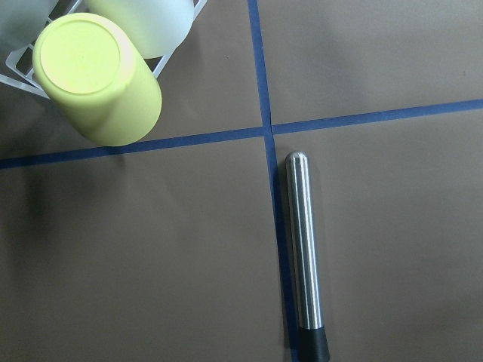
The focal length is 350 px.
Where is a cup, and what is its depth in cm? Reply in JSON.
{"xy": [89, 68], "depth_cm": 20.0}
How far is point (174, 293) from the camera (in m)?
0.360
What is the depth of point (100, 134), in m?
0.248
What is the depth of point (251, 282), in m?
0.359
